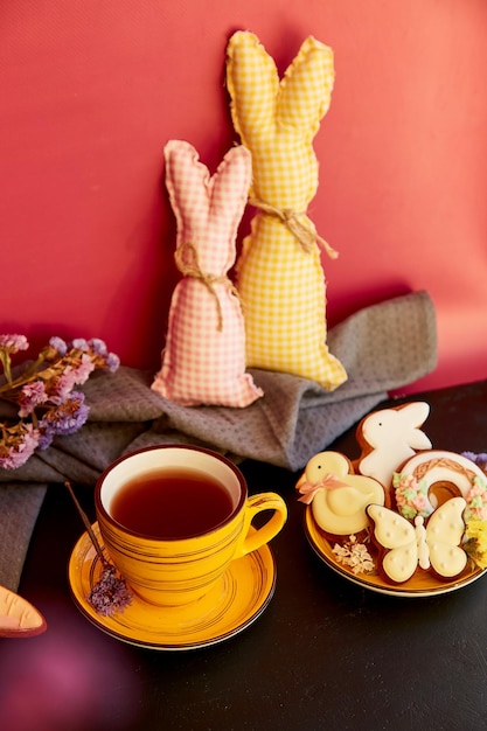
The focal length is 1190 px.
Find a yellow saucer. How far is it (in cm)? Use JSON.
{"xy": [180, 621], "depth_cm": 80.7}
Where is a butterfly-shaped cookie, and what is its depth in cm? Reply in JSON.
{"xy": [421, 541], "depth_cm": 84.7}
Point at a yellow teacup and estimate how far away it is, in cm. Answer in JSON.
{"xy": [179, 520], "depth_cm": 80.2}
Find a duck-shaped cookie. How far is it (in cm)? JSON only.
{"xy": [338, 494], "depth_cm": 87.0}
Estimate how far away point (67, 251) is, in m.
0.988
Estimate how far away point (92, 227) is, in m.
0.986
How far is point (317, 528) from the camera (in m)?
0.888
